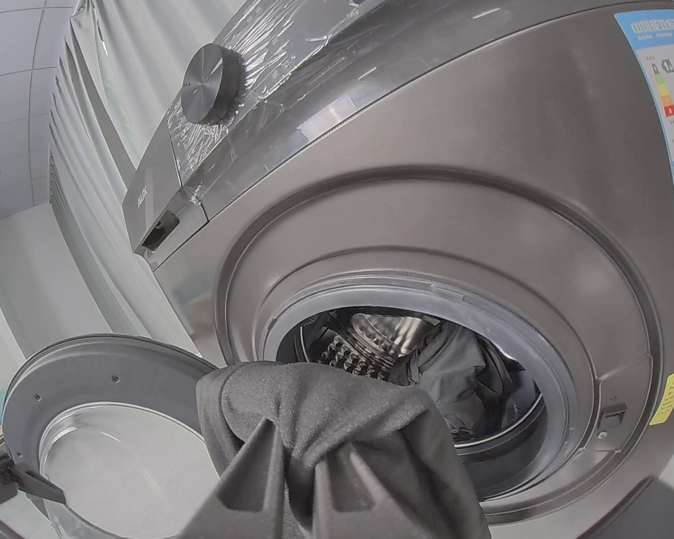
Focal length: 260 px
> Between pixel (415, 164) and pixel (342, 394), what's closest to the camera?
pixel (342, 394)
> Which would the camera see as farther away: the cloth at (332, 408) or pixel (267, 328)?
pixel (267, 328)
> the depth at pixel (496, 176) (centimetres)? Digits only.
11.6
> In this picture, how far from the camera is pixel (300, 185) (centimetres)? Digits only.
16.2
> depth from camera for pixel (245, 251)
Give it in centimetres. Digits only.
22.4
